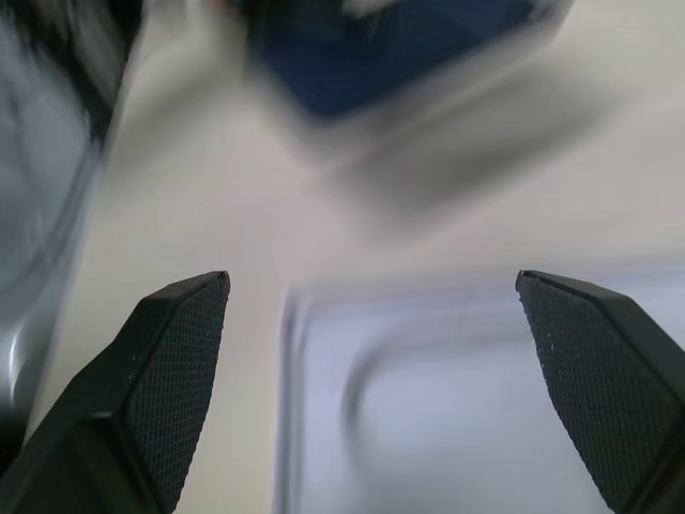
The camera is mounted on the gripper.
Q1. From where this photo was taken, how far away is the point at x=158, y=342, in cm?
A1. The camera is 6.5 centimetres from the point at x=158, y=342.

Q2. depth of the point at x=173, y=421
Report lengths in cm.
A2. 6.8 centimetres from the camera.

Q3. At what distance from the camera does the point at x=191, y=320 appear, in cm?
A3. Somewhere near 7.7 centimetres.

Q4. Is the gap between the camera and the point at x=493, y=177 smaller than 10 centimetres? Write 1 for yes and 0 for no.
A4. 0

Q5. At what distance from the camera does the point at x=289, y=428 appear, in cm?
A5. 15.1 centimetres from the camera.

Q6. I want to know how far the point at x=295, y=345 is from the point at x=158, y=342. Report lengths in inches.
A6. I get 4.3 inches.

